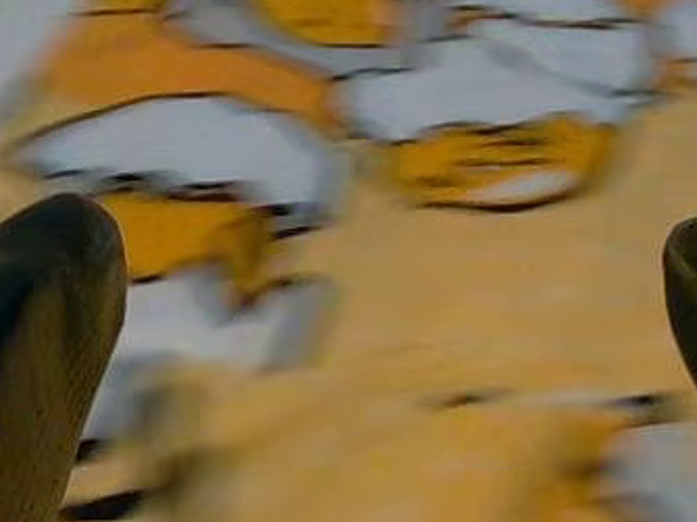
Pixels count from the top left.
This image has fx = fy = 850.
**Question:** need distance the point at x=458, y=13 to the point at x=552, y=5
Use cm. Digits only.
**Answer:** 8.4

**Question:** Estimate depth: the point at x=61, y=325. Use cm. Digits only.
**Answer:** 8.3

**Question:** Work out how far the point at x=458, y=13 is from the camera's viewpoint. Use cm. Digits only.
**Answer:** 56.8

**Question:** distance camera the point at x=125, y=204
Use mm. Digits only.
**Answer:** 349

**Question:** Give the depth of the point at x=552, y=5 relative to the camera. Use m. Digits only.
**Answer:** 0.604

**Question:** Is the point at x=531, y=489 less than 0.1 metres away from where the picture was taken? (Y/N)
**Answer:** N.

